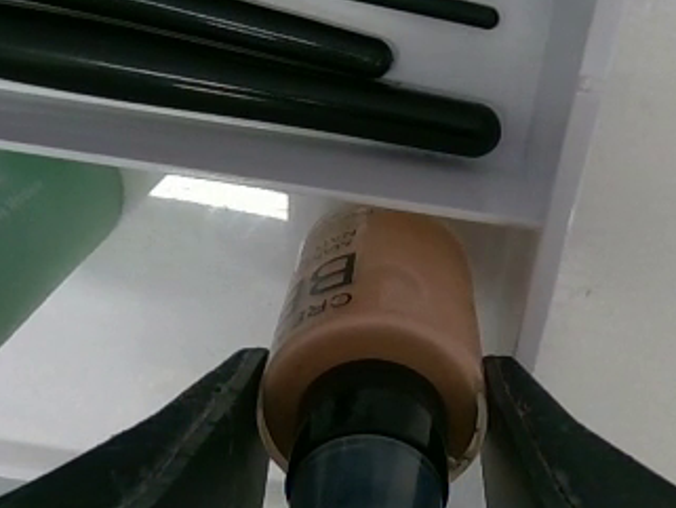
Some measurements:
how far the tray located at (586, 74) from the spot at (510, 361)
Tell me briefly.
~2.3 inches
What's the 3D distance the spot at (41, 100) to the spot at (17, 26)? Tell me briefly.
Best guess: 0.7 inches.
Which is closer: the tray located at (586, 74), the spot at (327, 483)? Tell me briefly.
The spot at (327, 483), I think.
